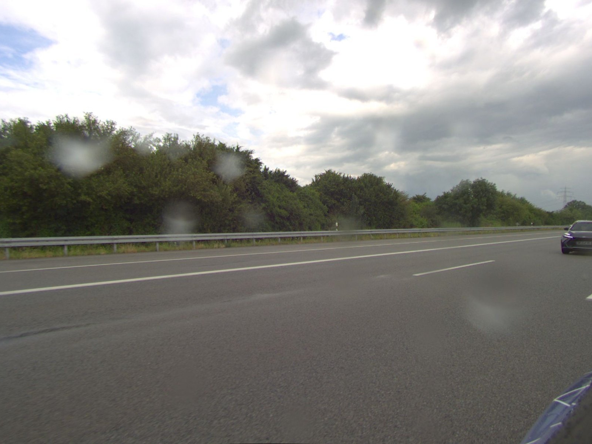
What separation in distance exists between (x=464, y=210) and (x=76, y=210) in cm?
6113

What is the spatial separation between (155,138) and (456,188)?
58.4 m

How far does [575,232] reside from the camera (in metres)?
17.6

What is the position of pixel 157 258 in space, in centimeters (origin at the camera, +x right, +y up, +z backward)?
(-515, -130, -1332)

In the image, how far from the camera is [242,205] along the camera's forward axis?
31161 mm

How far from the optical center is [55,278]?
855 cm

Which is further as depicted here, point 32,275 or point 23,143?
point 23,143

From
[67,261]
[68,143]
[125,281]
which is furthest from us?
[68,143]

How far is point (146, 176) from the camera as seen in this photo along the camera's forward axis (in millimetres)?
24688

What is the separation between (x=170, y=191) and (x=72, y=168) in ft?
21.1

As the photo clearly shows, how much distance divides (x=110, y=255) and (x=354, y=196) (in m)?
32.2

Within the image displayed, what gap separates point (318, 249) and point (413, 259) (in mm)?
5257

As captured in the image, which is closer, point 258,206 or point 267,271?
point 267,271

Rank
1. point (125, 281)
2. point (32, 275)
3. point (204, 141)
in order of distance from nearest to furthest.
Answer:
point (125, 281) → point (32, 275) → point (204, 141)

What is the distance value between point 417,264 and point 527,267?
10.3 ft

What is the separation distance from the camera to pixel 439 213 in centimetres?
7219

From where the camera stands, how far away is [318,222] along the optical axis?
3948 centimetres

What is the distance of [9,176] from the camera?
66.5 ft

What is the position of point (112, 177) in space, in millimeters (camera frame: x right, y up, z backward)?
(-11803, 2766, -22814)

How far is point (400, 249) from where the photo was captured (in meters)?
18.5

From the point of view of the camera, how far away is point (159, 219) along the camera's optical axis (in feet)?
86.1

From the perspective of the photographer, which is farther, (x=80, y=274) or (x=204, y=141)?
(x=204, y=141)

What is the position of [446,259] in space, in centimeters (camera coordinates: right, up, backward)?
(547, -133, -1391)
